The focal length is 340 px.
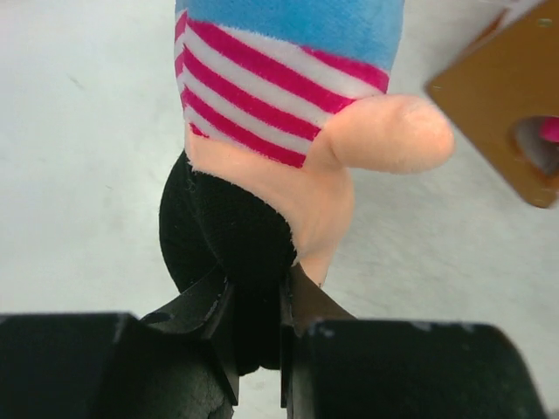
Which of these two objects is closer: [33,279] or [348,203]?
[348,203]

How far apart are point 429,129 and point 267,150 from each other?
4.7 centimetres

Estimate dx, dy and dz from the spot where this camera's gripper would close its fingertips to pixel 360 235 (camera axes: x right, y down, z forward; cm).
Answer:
(9.8, 0.7, 23.8)

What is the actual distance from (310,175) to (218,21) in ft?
0.174

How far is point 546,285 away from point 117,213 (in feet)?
1.661

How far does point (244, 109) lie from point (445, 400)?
3.63 inches

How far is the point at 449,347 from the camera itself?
1.27 inches

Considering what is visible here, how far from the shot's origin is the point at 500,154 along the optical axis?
353mm

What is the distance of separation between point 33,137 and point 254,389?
0.355m

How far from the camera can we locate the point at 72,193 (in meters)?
0.353

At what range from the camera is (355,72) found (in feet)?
0.327

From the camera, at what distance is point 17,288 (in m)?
0.351

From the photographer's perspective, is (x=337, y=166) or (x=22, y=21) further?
(x=22, y=21)

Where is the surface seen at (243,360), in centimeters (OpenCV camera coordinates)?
(-1.2, 5.0, 11.5)

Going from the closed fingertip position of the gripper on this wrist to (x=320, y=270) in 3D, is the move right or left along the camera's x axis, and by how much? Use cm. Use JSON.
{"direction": "right", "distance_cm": 2.3}

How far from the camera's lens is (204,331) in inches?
2.48

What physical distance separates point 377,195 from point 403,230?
50 millimetres

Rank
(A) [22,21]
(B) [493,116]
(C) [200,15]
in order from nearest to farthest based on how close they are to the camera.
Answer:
1. (C) [200,15]
2. (B) [493,116]
3. (A) [22,21]

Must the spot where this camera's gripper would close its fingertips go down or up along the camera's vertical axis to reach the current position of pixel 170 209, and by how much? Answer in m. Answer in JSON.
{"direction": "up", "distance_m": 0.018}

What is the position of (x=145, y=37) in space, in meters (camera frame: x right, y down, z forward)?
(-0.138, -0.183, 0.354)

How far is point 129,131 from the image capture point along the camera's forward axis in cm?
35.6

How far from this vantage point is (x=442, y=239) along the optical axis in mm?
398

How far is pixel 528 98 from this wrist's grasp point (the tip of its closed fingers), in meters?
0.266

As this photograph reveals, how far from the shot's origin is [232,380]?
0.308ft

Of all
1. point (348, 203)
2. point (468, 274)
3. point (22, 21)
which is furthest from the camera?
point (468, 274)

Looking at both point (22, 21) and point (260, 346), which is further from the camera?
point (22, 21)

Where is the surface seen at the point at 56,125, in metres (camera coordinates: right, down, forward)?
(-0.227, -0.090, 0.348)
